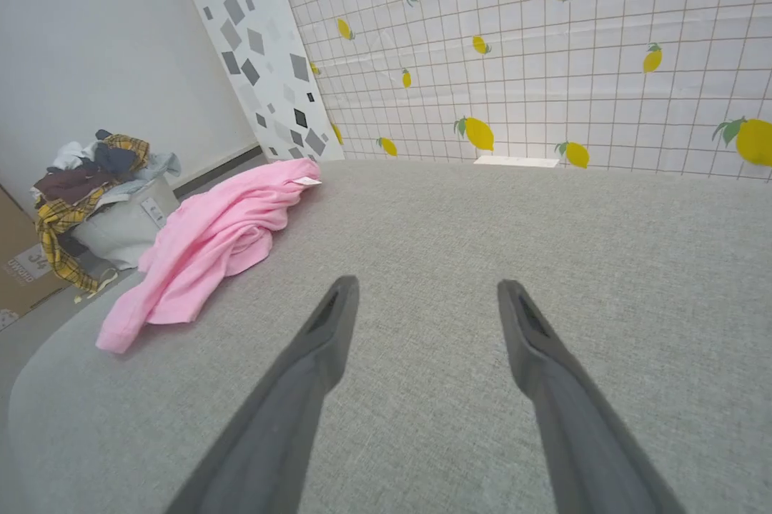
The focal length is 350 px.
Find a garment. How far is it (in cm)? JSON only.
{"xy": [213, 240], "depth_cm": 32.3}
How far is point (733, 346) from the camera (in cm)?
17.2
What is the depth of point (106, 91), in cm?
147.8
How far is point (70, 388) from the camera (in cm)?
28.7
